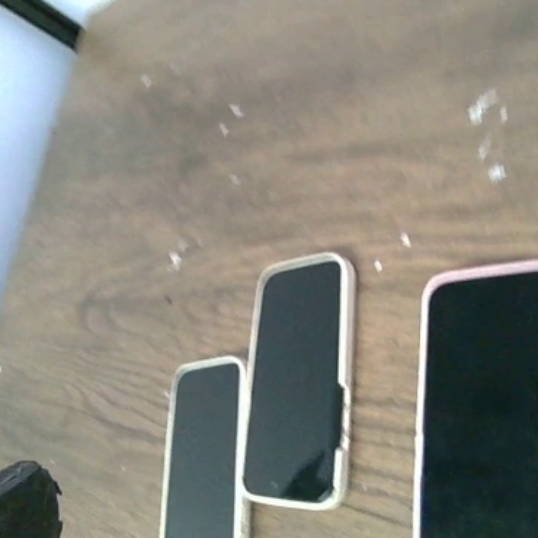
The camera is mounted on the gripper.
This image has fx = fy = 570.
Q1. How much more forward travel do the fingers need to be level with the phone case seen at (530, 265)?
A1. 0.187 metres

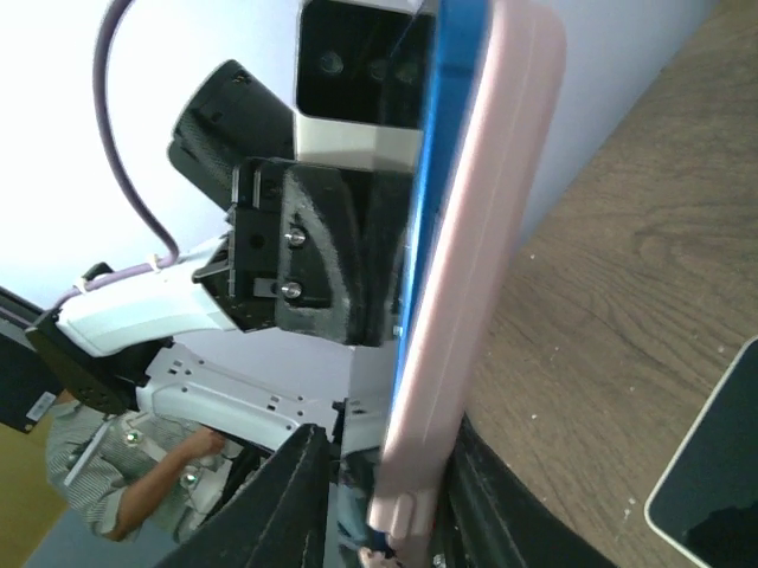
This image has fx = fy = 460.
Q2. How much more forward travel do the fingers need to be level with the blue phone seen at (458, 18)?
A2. 0.008 metres

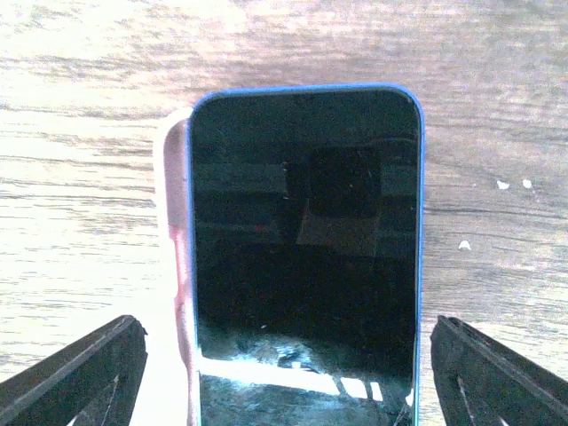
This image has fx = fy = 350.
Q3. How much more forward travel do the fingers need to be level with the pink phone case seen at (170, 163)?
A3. 0.050 metres

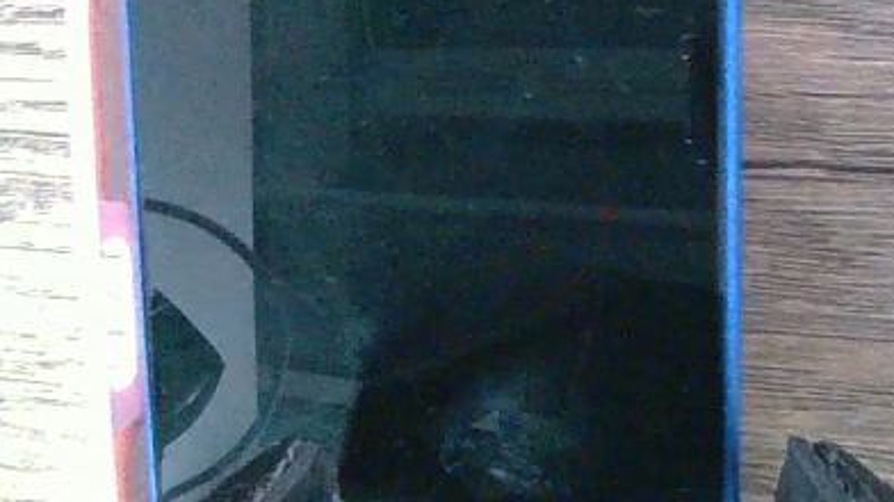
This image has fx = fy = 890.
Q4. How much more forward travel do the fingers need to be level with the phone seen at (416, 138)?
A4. 0.018 metres

